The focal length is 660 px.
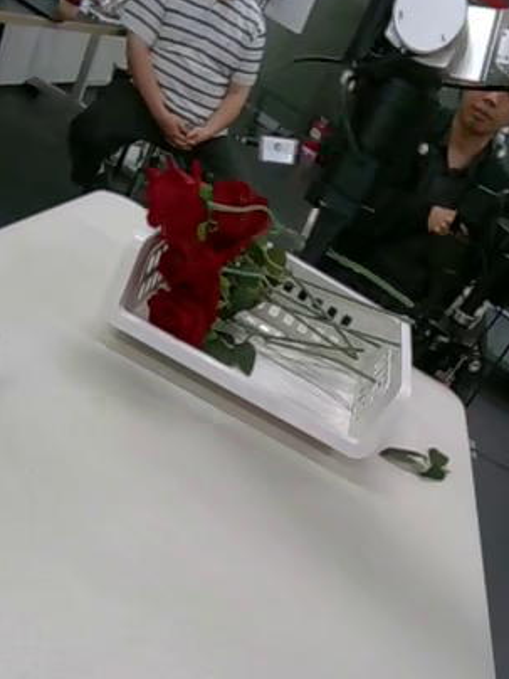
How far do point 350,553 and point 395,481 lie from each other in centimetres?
18.3

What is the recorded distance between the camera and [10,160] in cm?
299.0

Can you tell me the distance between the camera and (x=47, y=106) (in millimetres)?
3805

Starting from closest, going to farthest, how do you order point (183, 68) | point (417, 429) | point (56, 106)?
point (417, 429) < point (183, 68) < point (56, 106)

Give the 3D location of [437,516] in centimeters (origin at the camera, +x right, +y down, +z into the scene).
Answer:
(22.8, 22.1, 79.4)

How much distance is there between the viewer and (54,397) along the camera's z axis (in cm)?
65.4

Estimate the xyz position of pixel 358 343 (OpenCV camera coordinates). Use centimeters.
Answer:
(15.8, 0.8, 99.6)

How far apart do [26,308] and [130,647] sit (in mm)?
426

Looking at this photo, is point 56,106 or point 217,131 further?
point 56,106

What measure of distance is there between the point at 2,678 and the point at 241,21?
231.8 cm

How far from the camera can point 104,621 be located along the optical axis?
18.58 inches

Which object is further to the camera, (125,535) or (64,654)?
(125,535)

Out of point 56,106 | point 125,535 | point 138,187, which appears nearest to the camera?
point 125,535

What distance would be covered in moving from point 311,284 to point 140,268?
0.954 ft

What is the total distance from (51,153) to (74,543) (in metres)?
3.072

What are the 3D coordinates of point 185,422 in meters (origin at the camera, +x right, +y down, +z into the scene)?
(-0.074, 0.092, 0.718)

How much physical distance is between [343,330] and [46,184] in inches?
91.51

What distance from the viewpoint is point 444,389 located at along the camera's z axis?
115.8cm

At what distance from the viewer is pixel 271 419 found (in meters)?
0.804

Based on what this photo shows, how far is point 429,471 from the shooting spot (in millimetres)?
867

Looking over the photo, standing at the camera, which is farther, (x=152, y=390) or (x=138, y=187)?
(x=138, y=187)

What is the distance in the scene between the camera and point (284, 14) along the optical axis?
3404mm

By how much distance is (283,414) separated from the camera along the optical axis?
30.10 inches
